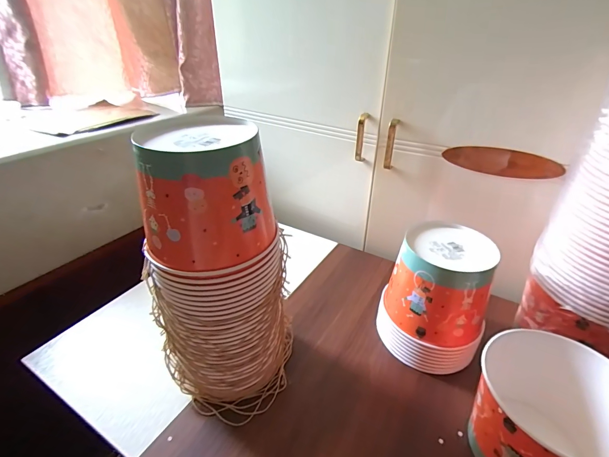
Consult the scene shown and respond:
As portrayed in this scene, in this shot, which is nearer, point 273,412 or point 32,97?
point 273,412

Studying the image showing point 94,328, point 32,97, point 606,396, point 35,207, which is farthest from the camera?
point 32,97

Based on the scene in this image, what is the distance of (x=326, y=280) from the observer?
2.361ft

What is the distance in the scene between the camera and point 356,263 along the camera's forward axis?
76.4 cm

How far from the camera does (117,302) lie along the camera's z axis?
643 millimetres

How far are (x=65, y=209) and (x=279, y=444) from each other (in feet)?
2.456

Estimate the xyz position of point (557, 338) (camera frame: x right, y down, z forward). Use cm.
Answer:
(31.5, 13.8, 41.3)

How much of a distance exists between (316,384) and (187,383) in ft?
0.621

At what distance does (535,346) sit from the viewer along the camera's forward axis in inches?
16.63

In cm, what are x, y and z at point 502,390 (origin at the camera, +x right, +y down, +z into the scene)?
(26.1, 21.4, 43.8)

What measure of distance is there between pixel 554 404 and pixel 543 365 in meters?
0.052

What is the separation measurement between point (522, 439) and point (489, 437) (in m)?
0.058

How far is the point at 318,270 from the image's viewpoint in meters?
0.750

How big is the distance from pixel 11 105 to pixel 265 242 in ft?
4.982

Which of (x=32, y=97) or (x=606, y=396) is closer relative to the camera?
(x=606, y=396)

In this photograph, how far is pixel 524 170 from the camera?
0.589 meters

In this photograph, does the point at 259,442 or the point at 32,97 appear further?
the point at 32,97

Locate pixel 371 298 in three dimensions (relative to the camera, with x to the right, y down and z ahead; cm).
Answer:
(13.5, 14.1, 66.4)

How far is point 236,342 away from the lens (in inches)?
17.18

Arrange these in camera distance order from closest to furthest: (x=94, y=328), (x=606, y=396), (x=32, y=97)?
(x=606, y=396), (x=94, y=328), (x=32, y=97)

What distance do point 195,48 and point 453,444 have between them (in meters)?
1.227

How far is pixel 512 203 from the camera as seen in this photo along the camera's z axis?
840 mm

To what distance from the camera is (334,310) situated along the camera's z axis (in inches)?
25.30
